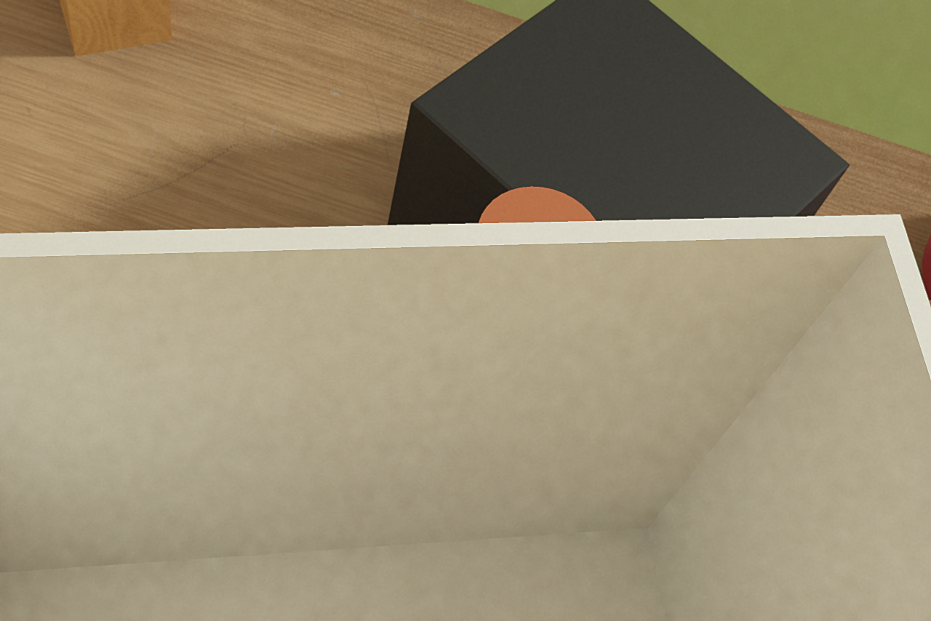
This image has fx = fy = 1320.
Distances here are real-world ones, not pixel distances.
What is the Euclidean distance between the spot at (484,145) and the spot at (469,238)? Around 4.9 inches
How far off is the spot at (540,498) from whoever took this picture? Around 14.3 inches
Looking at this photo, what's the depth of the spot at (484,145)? Around 14.2 inches
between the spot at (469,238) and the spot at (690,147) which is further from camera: The spot at (690,147)
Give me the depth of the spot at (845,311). Around 10.7 inches
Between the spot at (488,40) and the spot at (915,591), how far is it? Around 11.6 inches
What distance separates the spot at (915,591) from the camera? Around 9.8 inches
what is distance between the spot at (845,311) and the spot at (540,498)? Around 4.7 inches
